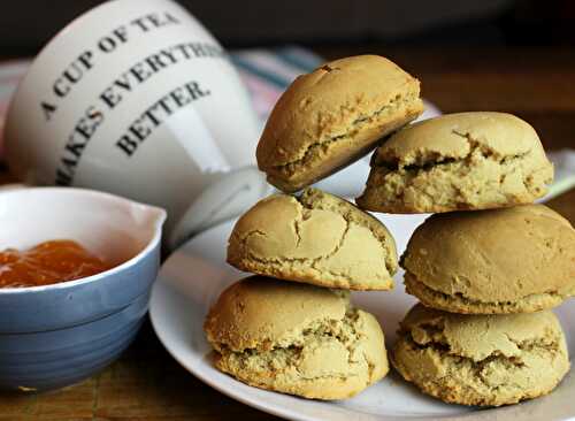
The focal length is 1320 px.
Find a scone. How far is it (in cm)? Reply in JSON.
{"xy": [458, 166], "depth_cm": 44.5}
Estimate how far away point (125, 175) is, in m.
0.581
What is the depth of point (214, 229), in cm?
58.6
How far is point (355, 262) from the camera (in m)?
0.453
